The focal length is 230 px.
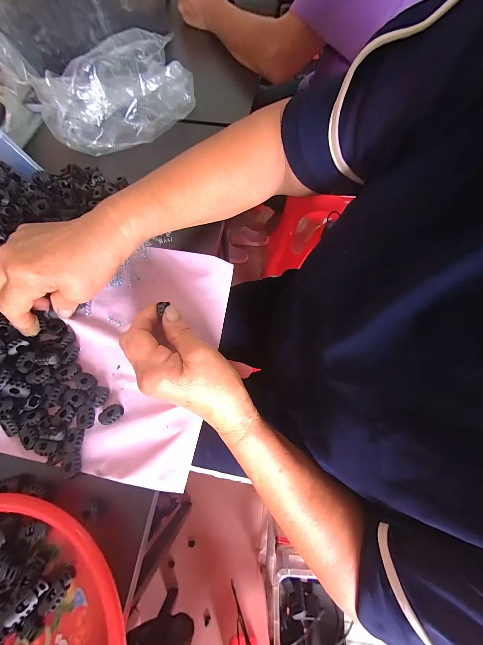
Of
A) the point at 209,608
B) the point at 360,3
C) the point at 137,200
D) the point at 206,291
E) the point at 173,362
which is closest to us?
the point at 173,362

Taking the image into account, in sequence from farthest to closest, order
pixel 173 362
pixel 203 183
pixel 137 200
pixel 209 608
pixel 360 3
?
pixel 209 608, pixel 360 3, pixel 203 183, pixel 137 200, pixel 173 362

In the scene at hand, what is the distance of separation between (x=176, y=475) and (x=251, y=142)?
1.136 feet

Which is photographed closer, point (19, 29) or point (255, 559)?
point (19, 29)

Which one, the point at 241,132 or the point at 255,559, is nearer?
the point at 241,132

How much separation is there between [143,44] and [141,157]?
0.498 ft

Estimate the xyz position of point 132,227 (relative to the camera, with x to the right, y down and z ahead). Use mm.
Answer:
(-103, -88, 222)

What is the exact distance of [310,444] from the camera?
0.809ft

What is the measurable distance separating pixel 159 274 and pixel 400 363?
26.6cm

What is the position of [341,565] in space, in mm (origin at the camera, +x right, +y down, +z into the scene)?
(90, 220, 202)

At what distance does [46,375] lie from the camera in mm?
235

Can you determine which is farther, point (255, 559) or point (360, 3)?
point (255, 559)

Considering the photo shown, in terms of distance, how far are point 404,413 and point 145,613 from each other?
39.60 inches

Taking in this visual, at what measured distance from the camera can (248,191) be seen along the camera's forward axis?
278 mm

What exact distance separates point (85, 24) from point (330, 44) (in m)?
0.395

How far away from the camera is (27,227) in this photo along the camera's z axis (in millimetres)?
210

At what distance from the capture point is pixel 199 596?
2.292 feet

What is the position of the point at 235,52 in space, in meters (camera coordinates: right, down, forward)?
(-0.013, -0.505, 0.462)

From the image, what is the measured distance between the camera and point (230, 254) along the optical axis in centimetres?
120.0

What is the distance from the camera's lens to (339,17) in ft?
1.251

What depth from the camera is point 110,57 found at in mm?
366

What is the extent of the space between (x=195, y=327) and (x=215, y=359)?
90mm

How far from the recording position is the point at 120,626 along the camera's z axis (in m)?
0.156
